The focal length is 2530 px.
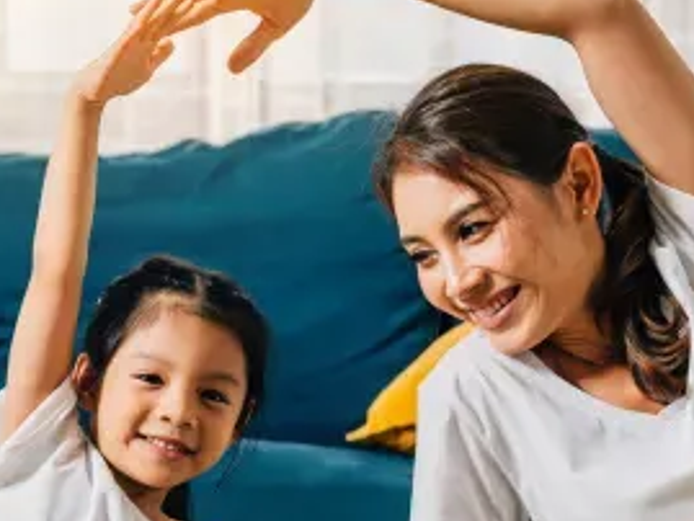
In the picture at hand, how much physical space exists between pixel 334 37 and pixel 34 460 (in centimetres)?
219

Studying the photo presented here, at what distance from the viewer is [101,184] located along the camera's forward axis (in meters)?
3.12

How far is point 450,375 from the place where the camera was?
1804 millimetres

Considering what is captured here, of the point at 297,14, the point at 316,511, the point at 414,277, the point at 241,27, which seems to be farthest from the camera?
the point at 241,27

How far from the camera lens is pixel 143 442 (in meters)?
1.84

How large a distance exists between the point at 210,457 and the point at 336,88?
217 cm

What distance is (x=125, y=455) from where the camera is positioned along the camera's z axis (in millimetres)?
1843

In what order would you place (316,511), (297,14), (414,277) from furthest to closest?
(414,277)
(316,511)
(297,14)

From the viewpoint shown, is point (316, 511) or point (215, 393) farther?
point (316, 511)

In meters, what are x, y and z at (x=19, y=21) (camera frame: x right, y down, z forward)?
(-0.51, -0.37, 4.00)

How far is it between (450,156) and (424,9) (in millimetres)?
2385

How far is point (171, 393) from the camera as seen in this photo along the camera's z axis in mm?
1831

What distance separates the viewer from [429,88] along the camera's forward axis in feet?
5.78

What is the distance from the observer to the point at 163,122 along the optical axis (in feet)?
13.1

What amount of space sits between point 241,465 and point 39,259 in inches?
27.8

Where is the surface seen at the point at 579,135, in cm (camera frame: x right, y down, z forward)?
(16, -9, 176)

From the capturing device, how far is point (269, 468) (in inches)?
100

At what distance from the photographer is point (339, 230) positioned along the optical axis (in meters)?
3.09

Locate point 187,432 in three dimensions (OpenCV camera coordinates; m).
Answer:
(-0.12, 0.12, 1.83)

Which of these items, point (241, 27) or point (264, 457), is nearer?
point (264, 457)

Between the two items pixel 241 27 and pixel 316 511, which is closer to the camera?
pixel 316 511

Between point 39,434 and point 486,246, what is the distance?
1.26 feet

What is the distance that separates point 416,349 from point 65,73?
1127 millimetres
